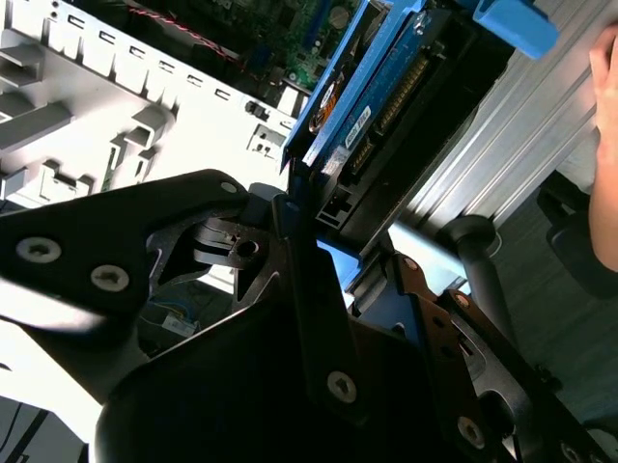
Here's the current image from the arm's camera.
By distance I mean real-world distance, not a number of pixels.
* **distance point (466, 18) to point (170, 306):** 181.6 cm
* **more remote of point (430, 248) and point (542, 405):** point (430, 248)
* **deeper object, point (466, 18) vs point (23, 272):** point (466, 18)
* **point (170, 306) z distance from camera:** 173.9 cm
* **point (74, 312) distance to camera:** 6.2 cm
* **point (98, 227) depth:** 7.6 cm
